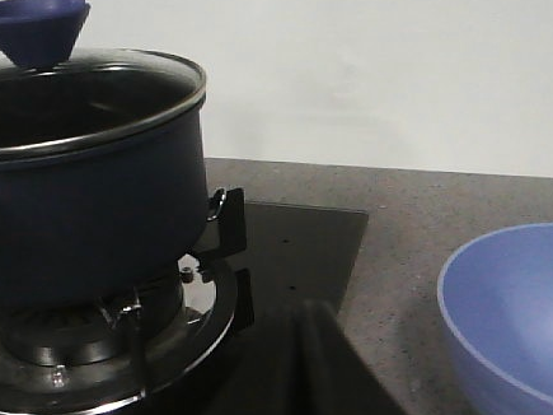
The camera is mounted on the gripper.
Question: How far into the scene is point 314,84, counting from the camera? Answer in a sentence.
Answer: From where the picture was taken, point 314,84 is about 591 millimeters away.

Question: How far away from the viewer does point 420,131 sit? Answer in a sentence.
Answer: In camera coordinates, point 420,131 has a depth of 588 millimeters.

Question: Is point 445,355 farther from the camera than point 389,121, or is it the other way around? Answer in a sentence.
Answer: Given point 445,355 and point 389,121, the farther one from the lens is point 389,121.

